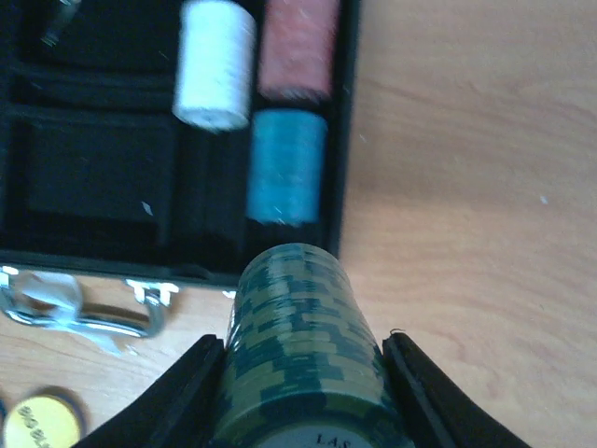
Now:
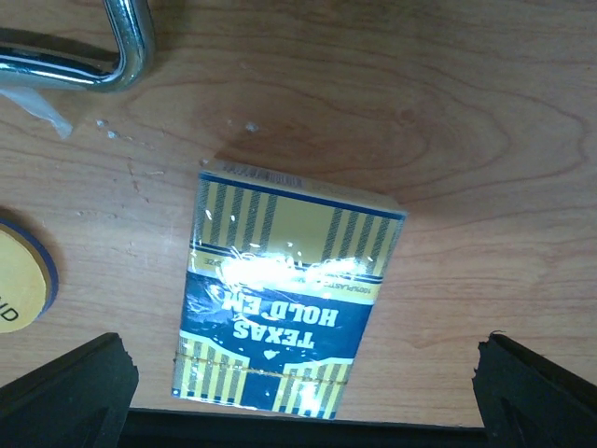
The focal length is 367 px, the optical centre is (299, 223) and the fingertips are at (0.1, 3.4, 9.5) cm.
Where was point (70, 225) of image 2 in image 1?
[100, 402]
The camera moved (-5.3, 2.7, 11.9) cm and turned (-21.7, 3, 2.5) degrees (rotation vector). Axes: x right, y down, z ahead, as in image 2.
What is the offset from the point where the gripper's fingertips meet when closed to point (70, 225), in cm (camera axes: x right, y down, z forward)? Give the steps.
In image 1: (100, 402)
Lens distortion: small, but the point shifts too little to triangulate reliably
Depth by eye ≈ 13.3 cm
Right of the camera = (x − centre x) × depth / focal length = (70 − 299) × 13.3 / 367 = -8.3 cm
Down from the camera = (y − centre y) × depth / focal length = (225 − 223) × 13.3 / 367 = 0.1 cm
From the fingertips = (right, down, depth) − fingertips = (-8.3, 0.1, 13.3) − (0.1, 3.4, 9.5) = (-8.4, -3.3, 3.8) cm
Between the fingers? no
